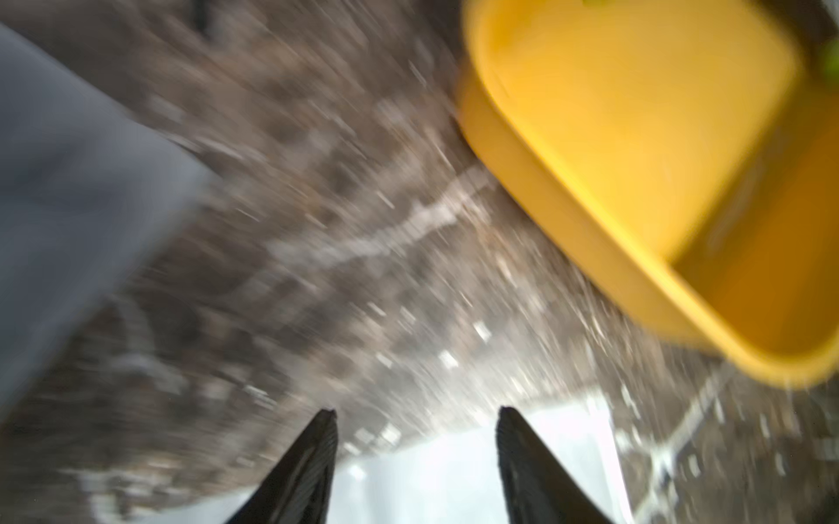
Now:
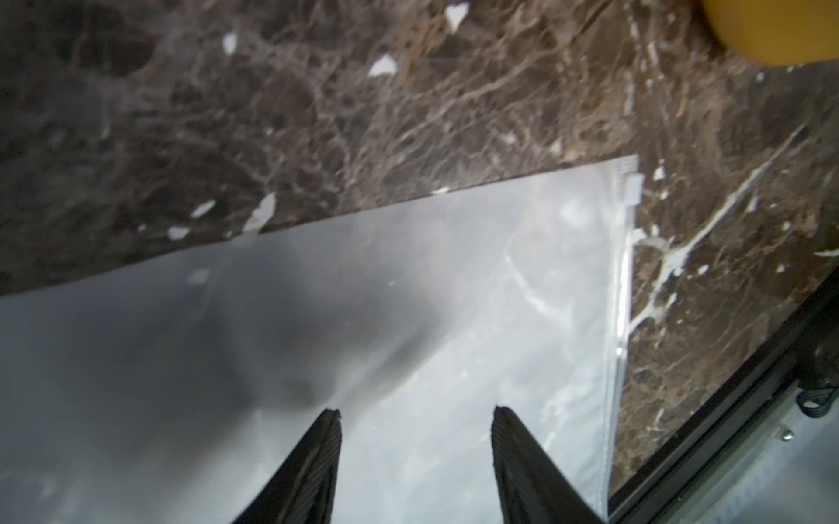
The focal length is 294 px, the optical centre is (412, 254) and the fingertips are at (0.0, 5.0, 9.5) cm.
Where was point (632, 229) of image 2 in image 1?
[616, 436]
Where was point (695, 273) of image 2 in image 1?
[690, 475]
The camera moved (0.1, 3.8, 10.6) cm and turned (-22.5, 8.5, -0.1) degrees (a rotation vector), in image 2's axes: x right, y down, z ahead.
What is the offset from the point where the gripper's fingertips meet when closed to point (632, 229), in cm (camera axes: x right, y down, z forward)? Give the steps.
Same point in image 1: (616, 436)
Lens distortion: small
Corrected for the turn = (616, 436) rotated by (22.5, -8.5, 0.1) degrees = (535, 294)
Disparity in x = 535 - 632 = -97 px
Pixels from centre = 535 - 412 = 123 px
Depth = (focal length * move right - pixels from centre * move ahead) / disparity = (294 * 0.1 - 123 * 10.6) / (-97) = (29.4 - 1303.8) / (-97) = -1274.4 / (-97) = 13.1 cm
Right of the camera = (x - centre x) * depth / focal length = (632 - 412) * 13.1 / 294 = 9.8 cm
Down from the camera = (y - centre y) * depth / focal length = (229 - 254) * 13.1 / 294 = -1.1 cm
Offset = (right, down, depth) - fingertips = (9.8, -1.1, 13.1) - (0.0, 5.0, 9.5) = (9.8, -6.1, 3.6) cm
If I closed now, would that point be between the fingertips? no
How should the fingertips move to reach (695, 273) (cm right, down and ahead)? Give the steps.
Same point in image 1: (690, 475)
Lens distortion: small
Corrected for the turn = (690, 475) rotated by (22.5, -8.5, 0.1) degrees = (581, 317)
Disparity in x = 581 - 695 = -114 px
Pixels from centre = 581 - 412 = 169 px
Depth = (focal length * move right - pixels from centre * move ahead) / disparity = (294 * 0.1 - 169 * 10.6) / (-114) = (29.4 - 1791.4) / (-114) = -1762 / (-114) = 15.5 cm
Right of the camera = (x - centre x) * depth / focal length = (695 - 412) * 15.5 / 294 = 14.9 cm
Down from the camera = (y - centre y) * depth / focal length = (273 - 254) * 15.5 / 294 = 1.0 cm
Offset = (right, down, depth) - fingertips = (14.9, 1.0, 15.5) - (0.0, 5.0, 9.5) = (14.9, -4.0, 6.0) cm
If I closed now, would that point be between the fingertips? no
